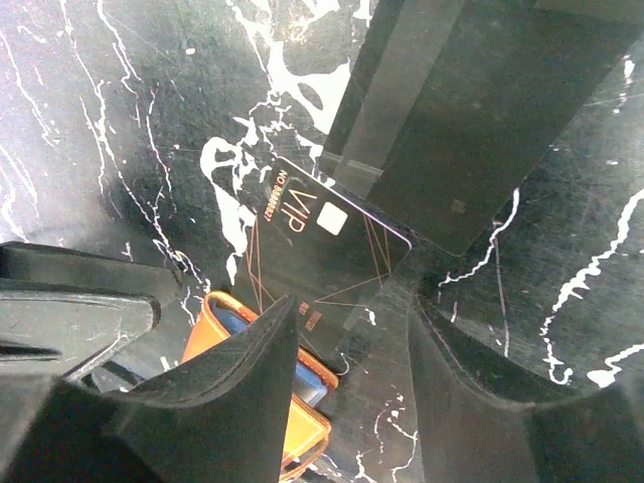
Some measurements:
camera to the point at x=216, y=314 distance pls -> ~199 millimeters.
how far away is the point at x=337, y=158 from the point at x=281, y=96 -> ~25 millimeters.
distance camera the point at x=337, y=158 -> ~135 millimeters.
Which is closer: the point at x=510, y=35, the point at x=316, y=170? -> The point at x=510, y=35.
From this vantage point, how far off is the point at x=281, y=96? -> ~133 millimeters.
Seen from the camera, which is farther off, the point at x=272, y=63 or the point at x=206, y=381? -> The point at x=272, y=63.
